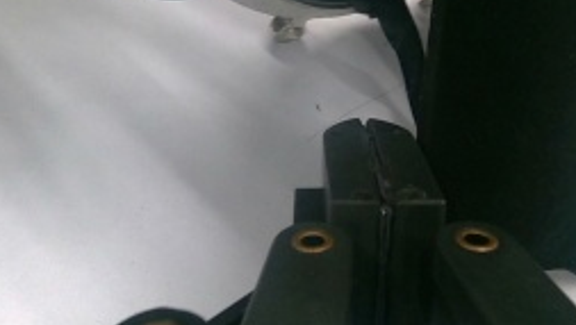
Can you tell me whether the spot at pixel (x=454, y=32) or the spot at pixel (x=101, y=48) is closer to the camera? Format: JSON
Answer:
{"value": "spot at pixel (x=454, y=32)"}
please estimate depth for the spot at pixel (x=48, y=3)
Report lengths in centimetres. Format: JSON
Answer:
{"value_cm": 18.9}
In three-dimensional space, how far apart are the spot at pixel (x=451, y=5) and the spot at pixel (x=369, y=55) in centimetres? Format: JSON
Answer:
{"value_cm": 7.8}
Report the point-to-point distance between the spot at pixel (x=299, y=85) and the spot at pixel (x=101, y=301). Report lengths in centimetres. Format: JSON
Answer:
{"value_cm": 8.6}
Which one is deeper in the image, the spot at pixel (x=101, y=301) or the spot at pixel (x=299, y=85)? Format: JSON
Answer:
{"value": "spot at pixel (x=299, y=85)"}
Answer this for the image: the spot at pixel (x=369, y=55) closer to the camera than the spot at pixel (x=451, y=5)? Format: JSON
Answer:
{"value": false}
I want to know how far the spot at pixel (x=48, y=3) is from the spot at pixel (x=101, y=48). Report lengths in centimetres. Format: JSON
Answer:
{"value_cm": 3.5}
